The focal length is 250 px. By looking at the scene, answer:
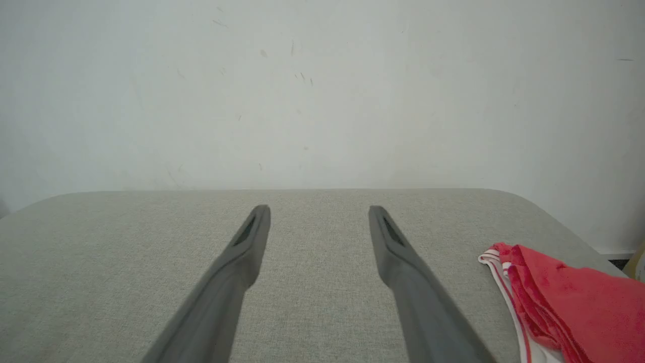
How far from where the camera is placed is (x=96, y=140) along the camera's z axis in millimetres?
648

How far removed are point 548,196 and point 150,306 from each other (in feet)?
2.655

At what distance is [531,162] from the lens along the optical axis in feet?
1.812

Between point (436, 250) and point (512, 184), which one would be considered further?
point (512, 184)

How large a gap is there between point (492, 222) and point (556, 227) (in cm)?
9.6

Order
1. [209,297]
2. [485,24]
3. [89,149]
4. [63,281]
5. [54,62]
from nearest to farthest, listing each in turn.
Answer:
1. [209,297]
2. [63,281]
3. [485,24]
4. [54,62]
5. [89,149]

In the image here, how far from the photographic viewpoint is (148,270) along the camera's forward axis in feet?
0.970

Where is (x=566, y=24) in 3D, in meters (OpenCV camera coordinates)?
(0.450, -0.286, 0.426)

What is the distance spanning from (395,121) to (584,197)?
1.671 feet

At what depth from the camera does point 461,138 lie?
1.792 feet

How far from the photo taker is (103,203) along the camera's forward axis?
18.68 inches

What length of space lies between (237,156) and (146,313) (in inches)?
16.95

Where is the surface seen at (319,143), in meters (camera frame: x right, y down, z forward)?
(-0.005, -0.088, 0.589)

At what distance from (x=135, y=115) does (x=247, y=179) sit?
313 millimetres

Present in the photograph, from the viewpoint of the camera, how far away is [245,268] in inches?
3.07

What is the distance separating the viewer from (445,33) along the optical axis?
458 millimetres

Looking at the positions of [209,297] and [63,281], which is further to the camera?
[63,281]

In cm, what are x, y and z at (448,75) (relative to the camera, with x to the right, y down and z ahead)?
(25.4, -21.0, 49.0)

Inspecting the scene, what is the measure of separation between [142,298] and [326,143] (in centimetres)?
44.0

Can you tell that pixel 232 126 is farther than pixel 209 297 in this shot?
Yes

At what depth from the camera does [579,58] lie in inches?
17.57

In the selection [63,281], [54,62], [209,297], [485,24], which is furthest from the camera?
[54,62]

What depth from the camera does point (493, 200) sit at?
42.8 cm
